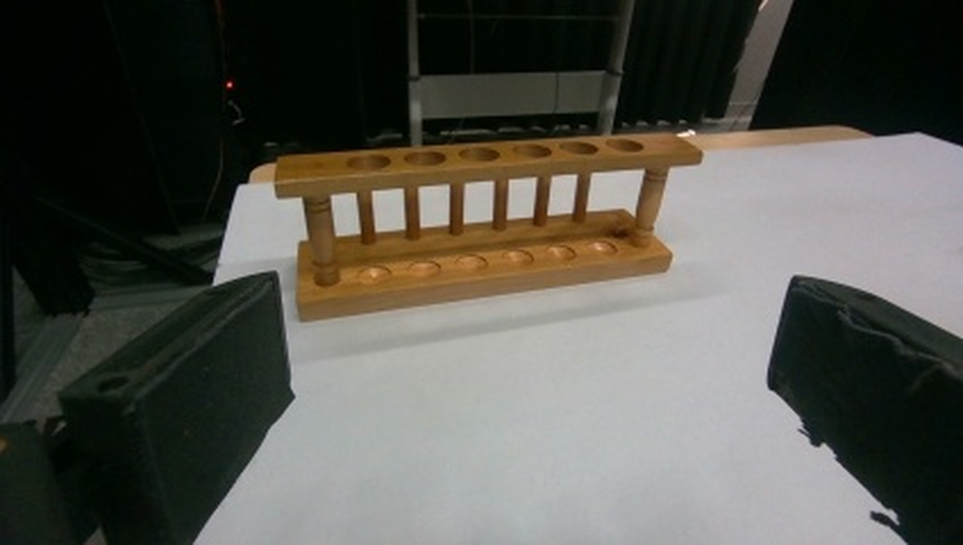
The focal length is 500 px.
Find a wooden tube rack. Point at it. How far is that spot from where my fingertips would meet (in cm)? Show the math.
Where the fingertips would meet: at (523, 305), depth ≈ 11.4 cm
Wooden tube rack: at (373, 271), depth ≈ 30.1 cm
Ahead = object depth - fingertip depth = 30.1 - 11.4 = 18.7 cm
Right of the fingertips ≈ -7.5 cm
Down from the fingertips ≈ -0.9 cm
Total distance = √(ahead² + right² + down²) = √(18.7² + (-7.5)² + (-0.9)²) = 20.2 cm
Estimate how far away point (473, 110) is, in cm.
181.1
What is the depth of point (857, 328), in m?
0.064
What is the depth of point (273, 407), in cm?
8.3
